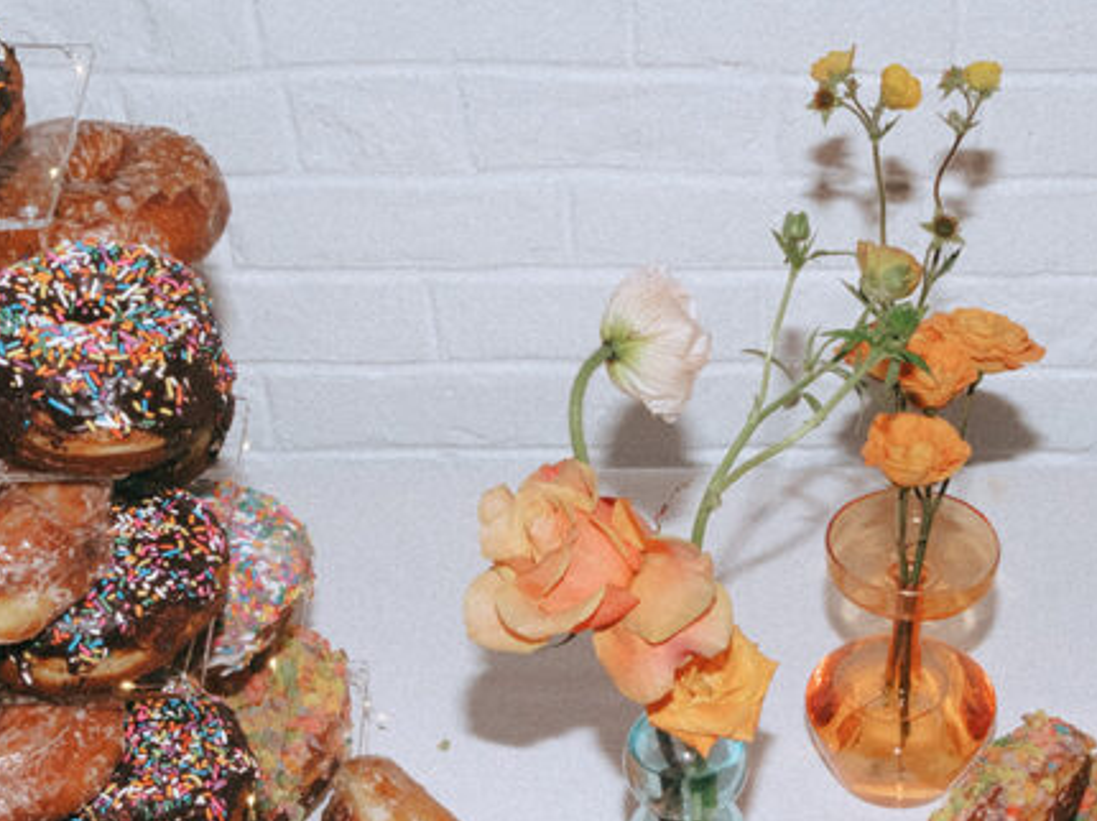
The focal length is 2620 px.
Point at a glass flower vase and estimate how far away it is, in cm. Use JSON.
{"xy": [901, 666], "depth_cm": 101.1}
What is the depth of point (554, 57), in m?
1.08
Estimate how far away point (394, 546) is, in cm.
115.3
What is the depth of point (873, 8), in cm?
106.4
